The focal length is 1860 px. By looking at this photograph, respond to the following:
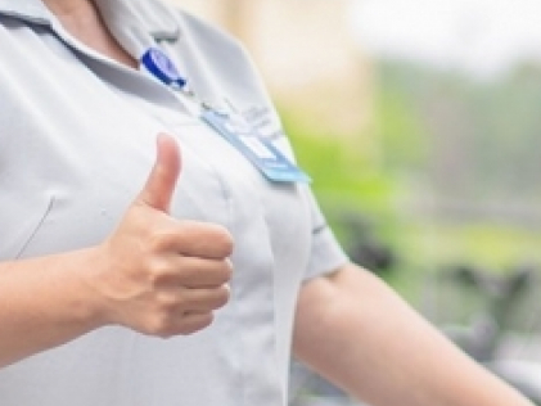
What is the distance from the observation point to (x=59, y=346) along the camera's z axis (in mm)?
1436

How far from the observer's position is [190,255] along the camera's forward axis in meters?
1.28

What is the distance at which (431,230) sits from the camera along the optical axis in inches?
278

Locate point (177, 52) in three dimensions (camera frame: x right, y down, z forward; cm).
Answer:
(-9, -15, 180)

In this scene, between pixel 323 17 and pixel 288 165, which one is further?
pixel 323 17

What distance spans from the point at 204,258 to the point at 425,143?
4376cm

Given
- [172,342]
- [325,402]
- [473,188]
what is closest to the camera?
[172,342]

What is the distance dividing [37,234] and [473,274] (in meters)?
3.44

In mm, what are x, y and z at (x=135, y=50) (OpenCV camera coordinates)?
(-124, -140, 1715)

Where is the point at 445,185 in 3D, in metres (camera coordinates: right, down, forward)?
(4.05, -0.40, 43.00)

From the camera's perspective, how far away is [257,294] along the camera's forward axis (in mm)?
1648

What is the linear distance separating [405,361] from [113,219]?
515 millimetres

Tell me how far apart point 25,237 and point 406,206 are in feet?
17.5

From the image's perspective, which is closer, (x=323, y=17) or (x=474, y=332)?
(x=474, y=332)

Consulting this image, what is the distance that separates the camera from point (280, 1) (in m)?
27.4

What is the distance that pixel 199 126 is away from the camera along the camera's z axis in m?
1.68

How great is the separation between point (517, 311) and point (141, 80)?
10.8ft

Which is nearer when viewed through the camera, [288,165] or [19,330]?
[19,330]

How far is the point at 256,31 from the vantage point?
23655 millimetres

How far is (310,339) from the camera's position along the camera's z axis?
1.93 meters

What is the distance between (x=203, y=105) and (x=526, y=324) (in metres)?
3.39

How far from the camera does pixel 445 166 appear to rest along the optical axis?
141 ft

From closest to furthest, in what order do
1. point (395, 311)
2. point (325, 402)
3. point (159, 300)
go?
point (159, 300) → point (395, 311) → point (325, 402)
